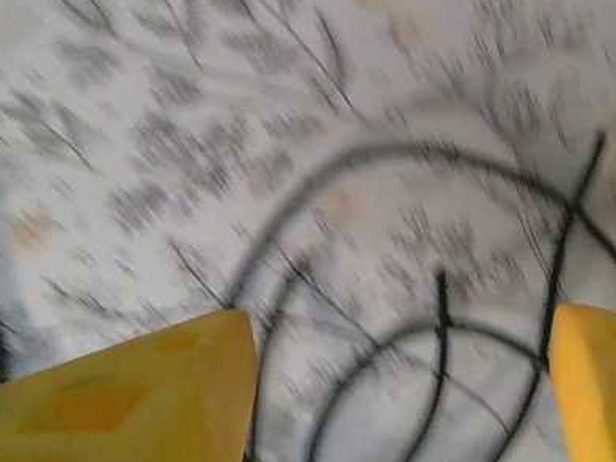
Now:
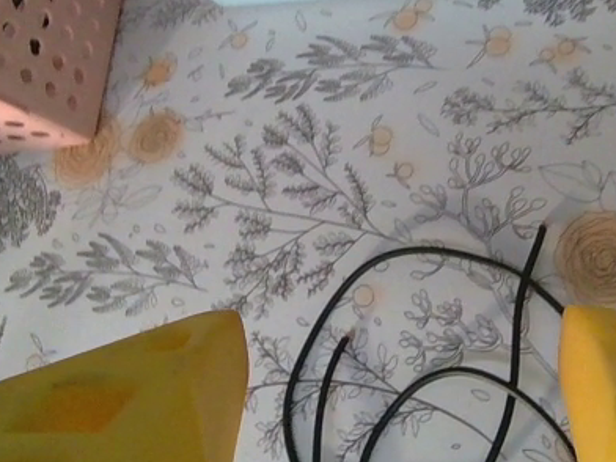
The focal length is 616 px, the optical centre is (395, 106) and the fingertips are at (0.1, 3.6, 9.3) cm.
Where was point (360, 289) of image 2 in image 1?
[328, 194]
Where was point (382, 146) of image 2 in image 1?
out of view
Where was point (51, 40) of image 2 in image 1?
out of view
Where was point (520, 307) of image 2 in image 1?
[558, 243]
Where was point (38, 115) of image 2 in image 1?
out of view
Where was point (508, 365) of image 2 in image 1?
[533, 320]
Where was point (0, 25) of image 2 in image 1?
out of view
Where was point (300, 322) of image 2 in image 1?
[236, 228]
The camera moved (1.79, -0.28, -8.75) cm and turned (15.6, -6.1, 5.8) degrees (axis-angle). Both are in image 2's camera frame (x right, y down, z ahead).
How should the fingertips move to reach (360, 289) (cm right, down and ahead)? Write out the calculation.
Same point in image 1: (328, 194)
Lens distortion: small
With the camera's turn undone = (328, 194) rotated by (-15.6, 6.1, -5.8) degrees = (410, 379)
Parallax in y = 379 - 289 = 90 px
Pixels from centre = 379 - 106 = 273 px
Depth = (focal length * move down - pixels from centre * move ahead) / parallax = (616 * (-0.28) - 273 * (-8.75)) / 90 = (-172.48 - (-2388.75)) / 90 = 2216.27 / 90 = 24.6 cm
Right of the camera = (x - centre x) * depth / focal length = (360 - 395) * 24.6 / 616 = -1.4 cm
Down from the camera = (y - centre y) * depth / focal length = (289 - 106) * 24.6 / 616 = 7.3 cm
From the fingertips = (right, down, depth) - fingertips = (-1.4, 7.3, 24.6) - (0.1, 3.6, 9.3) = (-1.5, 3.7, 15.3) cm
Between the fingers? no
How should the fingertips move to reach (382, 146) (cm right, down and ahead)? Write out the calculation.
Same point in image 1: out of view, so can't triangulate
Depth ~ 27.4 cm
Right of the camera = (x - centre x) * depth / focal length = (382 - 395) * 27.4 / 616 = -0.6 cm
Down from the camera = (y - centre y) * depth / focal length = (146 - 106) * 27.4 / 616 = 1.8 cm
From the fingertips = (right, down, depth) - fingertips = (-0.6, 1.8, 27.4) - (0.1, 3.6, 9.3) = (-0.7, -1.8, 18.1) cm
Between the fingers? no
